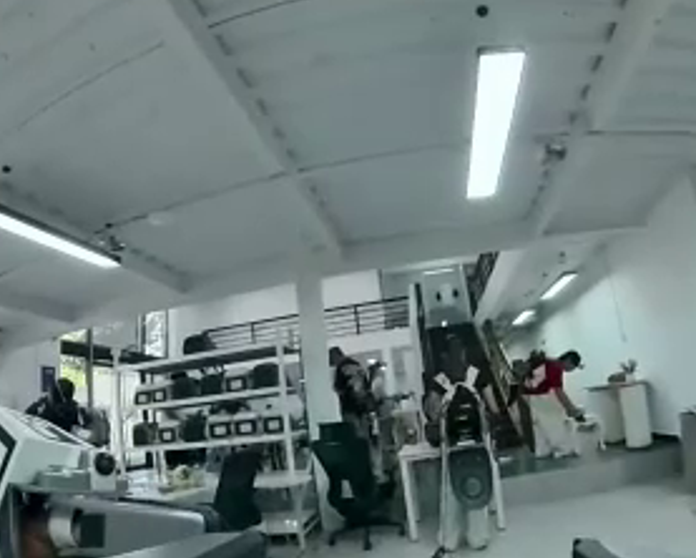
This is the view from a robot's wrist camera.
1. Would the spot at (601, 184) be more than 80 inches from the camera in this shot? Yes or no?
Yes.
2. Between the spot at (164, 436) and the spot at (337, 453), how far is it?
2027 millimetres.
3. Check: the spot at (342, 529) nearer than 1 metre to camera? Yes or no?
No.
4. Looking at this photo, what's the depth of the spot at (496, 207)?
3521 millimetres.
